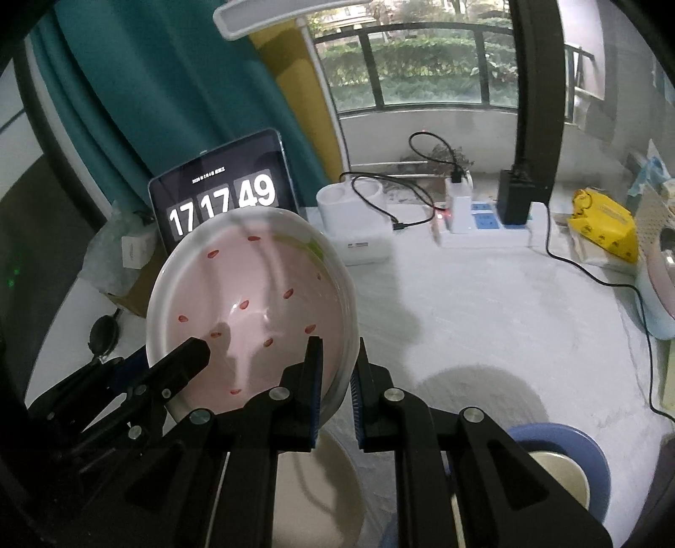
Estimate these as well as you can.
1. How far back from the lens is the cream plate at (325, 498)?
6.5 inches.
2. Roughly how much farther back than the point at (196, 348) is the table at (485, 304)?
5.2 inches.
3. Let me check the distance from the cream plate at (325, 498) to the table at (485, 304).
10.1 inches.
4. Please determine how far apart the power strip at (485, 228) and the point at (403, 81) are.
64.3 inches.
